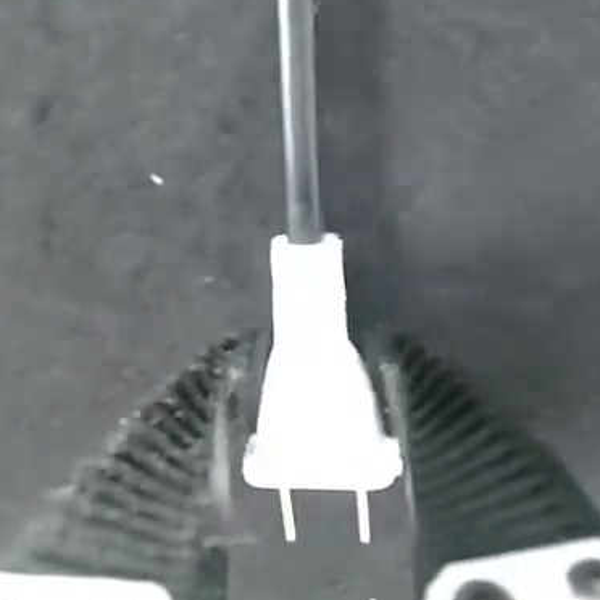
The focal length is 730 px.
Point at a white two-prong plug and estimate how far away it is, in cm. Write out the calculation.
Location: (320, 441)
Edges: (322, 490), (328, 233)
Span in pixels = √((328 - 322)² + (490 - 233)²) = 257 px
True span ≈ 4.1 cm
Depth = focal length · true span / span in pixels = 730 · 4.1 / 257 = 11.6 cm
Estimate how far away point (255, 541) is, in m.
0.149
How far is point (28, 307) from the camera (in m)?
0.127
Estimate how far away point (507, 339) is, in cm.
12.8
